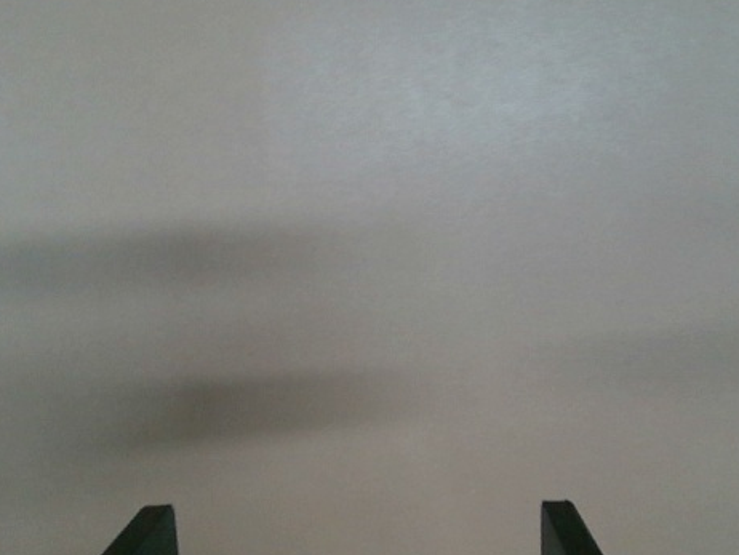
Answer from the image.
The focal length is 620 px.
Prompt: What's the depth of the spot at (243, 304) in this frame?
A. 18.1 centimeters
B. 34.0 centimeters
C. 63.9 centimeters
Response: B. 34.0 centimeters

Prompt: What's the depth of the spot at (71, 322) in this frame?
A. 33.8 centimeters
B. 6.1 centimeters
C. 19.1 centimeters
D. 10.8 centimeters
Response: A. 33.8 centimeters

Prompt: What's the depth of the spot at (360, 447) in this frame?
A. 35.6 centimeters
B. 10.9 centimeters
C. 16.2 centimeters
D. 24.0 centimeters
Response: A. 35.6 centimeters

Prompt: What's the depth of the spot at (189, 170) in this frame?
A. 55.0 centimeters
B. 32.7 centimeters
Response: B. 32.7 centimeters

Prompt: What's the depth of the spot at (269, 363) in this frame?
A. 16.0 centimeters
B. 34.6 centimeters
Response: B. 34.6 centimeters

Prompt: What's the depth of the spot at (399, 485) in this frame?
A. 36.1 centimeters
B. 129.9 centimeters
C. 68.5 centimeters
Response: A. 36.1 centimeters

